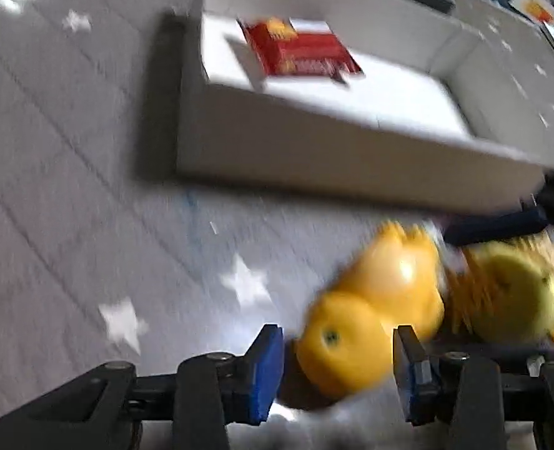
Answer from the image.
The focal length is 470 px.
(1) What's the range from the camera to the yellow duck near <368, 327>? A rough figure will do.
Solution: 19 cm
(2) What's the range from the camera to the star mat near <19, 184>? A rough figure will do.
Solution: 22 cm
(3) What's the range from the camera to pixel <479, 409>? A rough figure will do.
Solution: 8 cm
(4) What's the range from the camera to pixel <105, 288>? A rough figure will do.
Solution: 21 cm
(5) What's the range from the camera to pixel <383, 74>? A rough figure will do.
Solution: 40 cm
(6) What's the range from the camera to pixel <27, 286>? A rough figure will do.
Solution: 19 cm
